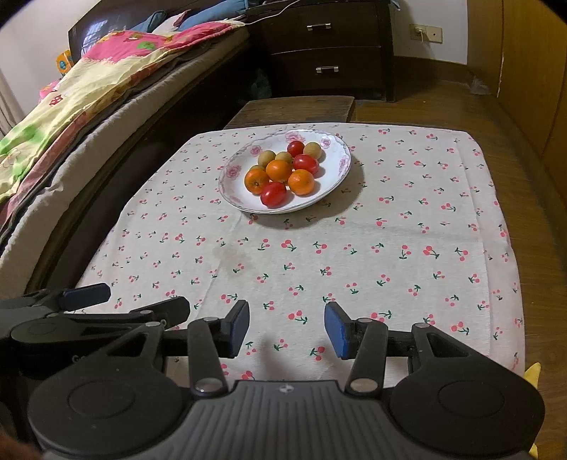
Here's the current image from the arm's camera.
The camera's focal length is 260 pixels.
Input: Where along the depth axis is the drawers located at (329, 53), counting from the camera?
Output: ~0.837m
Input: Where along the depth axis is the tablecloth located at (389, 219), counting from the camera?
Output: ~0.293m
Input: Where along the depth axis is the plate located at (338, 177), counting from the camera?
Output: ~0.326m
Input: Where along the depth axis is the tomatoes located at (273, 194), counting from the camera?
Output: ~0.326m
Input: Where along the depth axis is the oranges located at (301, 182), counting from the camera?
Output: ~0.324m
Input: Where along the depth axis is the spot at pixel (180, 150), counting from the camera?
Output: ~0.525m
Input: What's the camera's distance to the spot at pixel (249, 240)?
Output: ~0.326m
